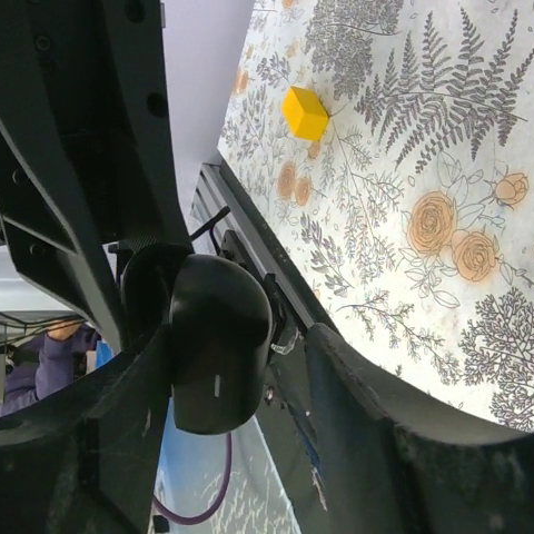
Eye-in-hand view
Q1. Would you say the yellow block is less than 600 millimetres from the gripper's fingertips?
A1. yes

